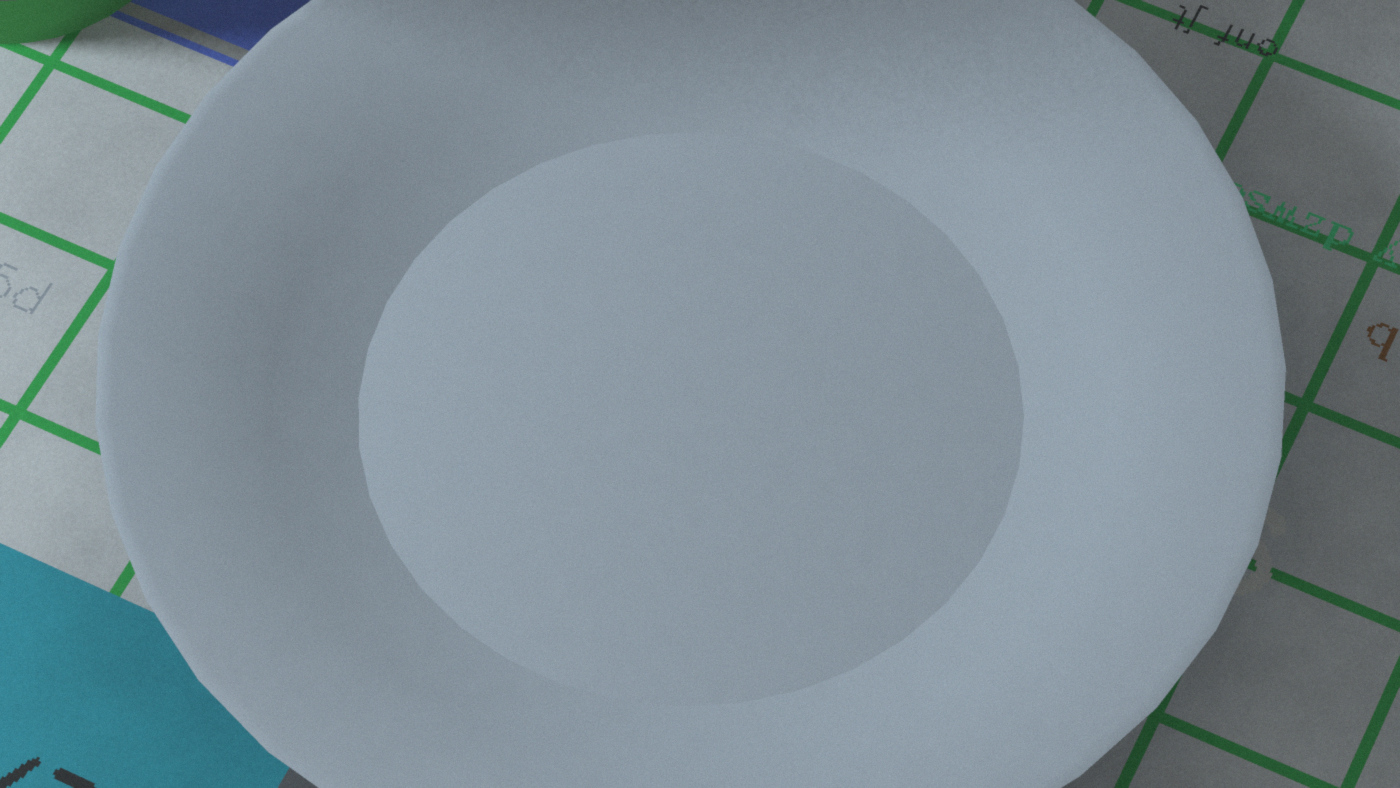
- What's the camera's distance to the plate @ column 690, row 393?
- 76.7 centimeters
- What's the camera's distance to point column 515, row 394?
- 76.7 centimeters
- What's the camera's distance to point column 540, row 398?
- 76.6 centimeters
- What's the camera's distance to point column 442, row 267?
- 78.2 centimeters
